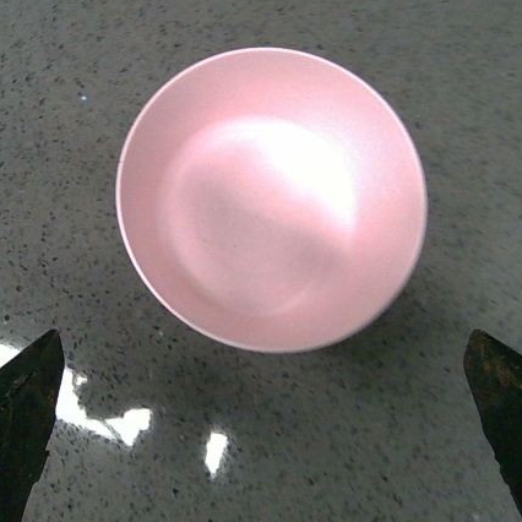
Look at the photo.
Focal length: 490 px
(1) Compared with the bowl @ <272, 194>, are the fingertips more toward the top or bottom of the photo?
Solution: bottom
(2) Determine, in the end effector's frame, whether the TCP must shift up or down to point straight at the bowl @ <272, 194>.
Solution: down
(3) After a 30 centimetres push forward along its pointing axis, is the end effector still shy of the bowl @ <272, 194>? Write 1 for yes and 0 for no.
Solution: 0
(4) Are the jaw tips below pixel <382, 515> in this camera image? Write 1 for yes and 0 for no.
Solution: 0
